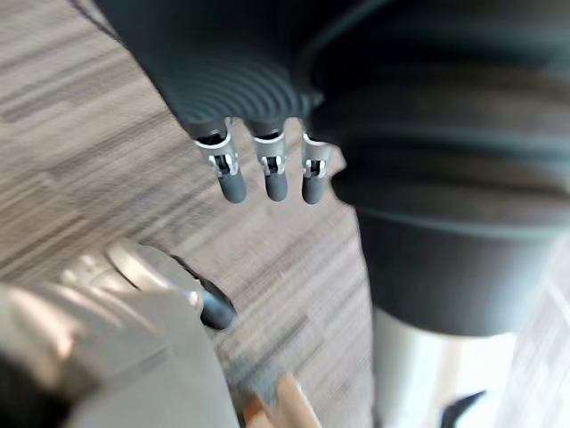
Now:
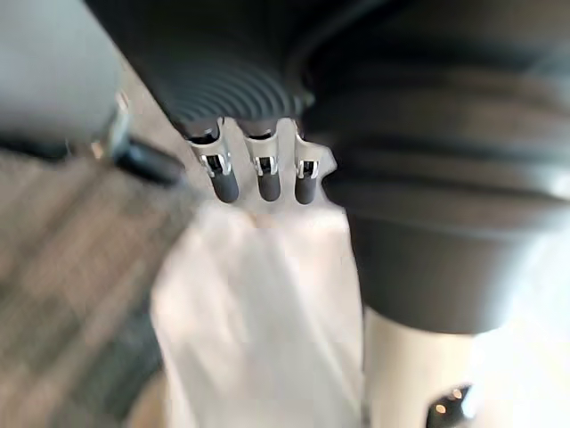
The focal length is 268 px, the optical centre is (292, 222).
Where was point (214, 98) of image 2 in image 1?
on the gripper
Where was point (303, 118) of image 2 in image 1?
on the gripper
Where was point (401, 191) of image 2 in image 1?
on the gripper
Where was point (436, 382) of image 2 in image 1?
on the gripper
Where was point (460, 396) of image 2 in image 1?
moved
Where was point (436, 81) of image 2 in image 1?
on the gripper
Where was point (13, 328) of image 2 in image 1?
out of view
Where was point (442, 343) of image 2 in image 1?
on the gripper
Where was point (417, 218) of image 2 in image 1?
on the gripper
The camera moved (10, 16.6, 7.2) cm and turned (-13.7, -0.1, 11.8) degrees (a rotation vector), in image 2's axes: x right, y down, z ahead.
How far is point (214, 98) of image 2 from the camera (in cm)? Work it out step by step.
Same point in image 1: it moves with the camera, so can't triangulate
Depth: about 8.1 cm
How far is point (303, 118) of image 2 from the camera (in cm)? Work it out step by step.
Same point in image 1: it moves with the camera, so can't triangulate
Depth: about 7.0 cm
